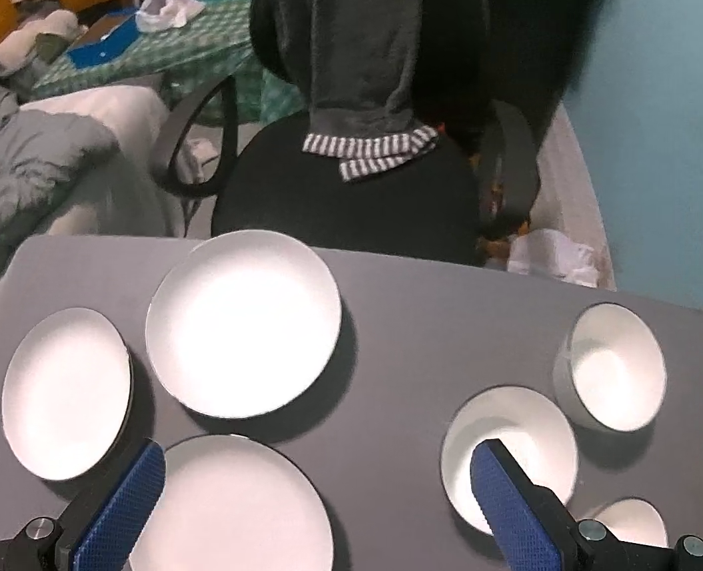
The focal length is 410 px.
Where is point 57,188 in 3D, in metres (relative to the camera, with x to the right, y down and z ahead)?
(-0.646, -0.239, 0.734)

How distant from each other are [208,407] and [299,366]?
0.080m

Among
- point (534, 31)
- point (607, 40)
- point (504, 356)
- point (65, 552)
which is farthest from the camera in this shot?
point (534, 31)

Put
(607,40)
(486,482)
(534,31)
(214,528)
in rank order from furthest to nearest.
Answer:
(534,31)
(607,40)
(214,528)
(486,482)

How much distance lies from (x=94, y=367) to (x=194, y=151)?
1246mm

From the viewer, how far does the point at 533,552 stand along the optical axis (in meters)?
0.068

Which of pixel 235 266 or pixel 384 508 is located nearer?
pixel 384 508

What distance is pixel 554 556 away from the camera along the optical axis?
61 mm

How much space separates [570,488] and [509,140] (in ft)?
1.575

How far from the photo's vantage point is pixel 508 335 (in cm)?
35.6

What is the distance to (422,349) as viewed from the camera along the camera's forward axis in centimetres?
35.0

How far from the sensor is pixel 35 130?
31.71 inches

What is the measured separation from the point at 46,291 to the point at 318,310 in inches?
13.03

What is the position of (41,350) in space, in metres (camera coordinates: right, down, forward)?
(-0.318, 0.058, 0.333)

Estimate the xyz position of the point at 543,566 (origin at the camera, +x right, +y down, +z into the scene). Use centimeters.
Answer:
(4.1, 5.5, 6.3)

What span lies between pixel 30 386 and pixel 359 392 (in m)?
0.337

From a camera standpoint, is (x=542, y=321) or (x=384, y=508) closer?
(x=384, y=508)

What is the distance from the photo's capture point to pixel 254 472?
11.14 inches

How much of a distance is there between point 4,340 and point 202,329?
0.277m

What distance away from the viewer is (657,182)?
55.0cm

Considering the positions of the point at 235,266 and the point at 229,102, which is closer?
the point at 235,266

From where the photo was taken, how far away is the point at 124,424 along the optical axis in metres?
0.290

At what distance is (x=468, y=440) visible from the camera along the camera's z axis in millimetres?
301
